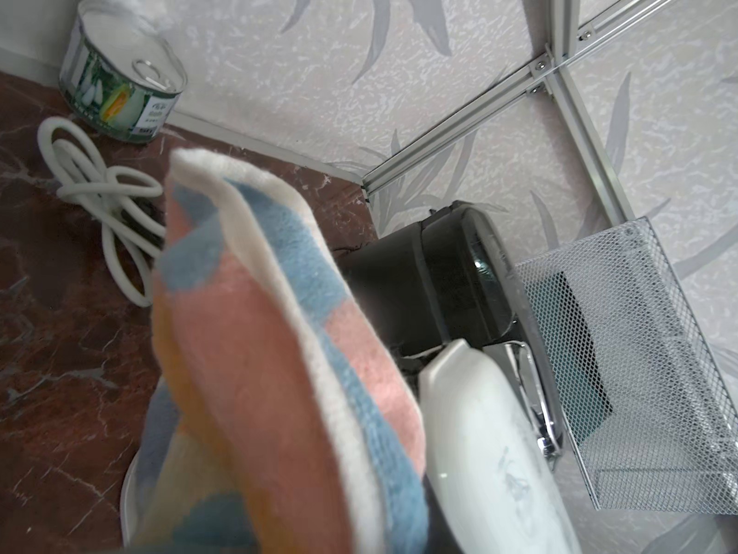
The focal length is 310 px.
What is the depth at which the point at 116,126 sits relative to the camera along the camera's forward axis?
26.0 centimetres

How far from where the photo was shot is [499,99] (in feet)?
1.809

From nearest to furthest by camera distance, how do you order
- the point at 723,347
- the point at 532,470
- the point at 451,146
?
the point at 532,470, the point at 723,347, the point at 451,146

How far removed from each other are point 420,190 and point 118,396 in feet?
1.934

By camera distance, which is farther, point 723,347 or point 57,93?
point 723,347

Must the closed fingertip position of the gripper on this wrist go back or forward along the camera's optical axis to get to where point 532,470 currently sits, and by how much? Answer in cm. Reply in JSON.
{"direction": "forward", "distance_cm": 3.2}

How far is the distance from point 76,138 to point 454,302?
0.312 meters

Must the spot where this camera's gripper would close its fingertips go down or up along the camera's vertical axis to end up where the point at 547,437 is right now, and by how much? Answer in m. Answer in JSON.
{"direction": "down", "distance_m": 0.054}

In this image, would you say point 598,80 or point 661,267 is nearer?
point 661,267

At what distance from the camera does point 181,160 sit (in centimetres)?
6.8

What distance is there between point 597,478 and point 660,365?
195 mm

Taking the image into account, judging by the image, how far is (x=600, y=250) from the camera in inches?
18.65

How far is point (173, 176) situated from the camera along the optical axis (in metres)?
0.069

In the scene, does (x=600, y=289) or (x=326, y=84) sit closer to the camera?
(x=326, y=84)

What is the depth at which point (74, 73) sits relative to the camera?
23.5 cm

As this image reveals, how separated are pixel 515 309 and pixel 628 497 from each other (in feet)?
1.612

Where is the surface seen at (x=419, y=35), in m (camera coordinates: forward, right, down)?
(0.395, 0.065, -0.289)

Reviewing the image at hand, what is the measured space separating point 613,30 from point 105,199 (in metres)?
0.679

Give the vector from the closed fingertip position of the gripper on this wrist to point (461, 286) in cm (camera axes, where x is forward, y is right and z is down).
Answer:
(13.4, 6.9, -4.3)

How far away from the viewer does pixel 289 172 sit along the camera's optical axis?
1.500ft

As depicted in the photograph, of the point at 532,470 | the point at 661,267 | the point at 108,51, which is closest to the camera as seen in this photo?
the point at 532,470

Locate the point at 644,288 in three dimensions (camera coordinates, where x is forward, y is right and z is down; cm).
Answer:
(45.8, 40.2, 1.5)

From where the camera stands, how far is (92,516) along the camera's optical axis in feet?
0.617

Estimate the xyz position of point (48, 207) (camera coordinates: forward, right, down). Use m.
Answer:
(0.219, -0.231, -0.047)

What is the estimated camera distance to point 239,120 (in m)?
0.411

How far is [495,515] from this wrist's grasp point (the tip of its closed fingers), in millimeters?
49

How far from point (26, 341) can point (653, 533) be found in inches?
32.24
